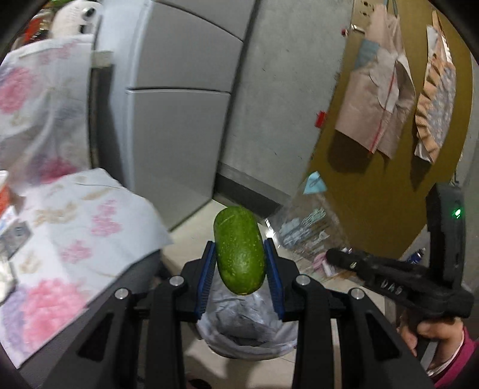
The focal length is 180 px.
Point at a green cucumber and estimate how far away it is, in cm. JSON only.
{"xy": [239, 251], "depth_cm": 10.3}
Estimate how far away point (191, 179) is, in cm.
78.9
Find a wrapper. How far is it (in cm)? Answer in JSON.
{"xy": [308, 227], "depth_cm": 20.9}
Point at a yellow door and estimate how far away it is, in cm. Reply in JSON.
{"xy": [374, 168], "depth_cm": 61.5}
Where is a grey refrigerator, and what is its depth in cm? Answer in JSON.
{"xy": [180, 99], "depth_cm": 50.1}
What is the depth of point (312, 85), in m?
0.64
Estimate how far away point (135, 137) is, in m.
0.43
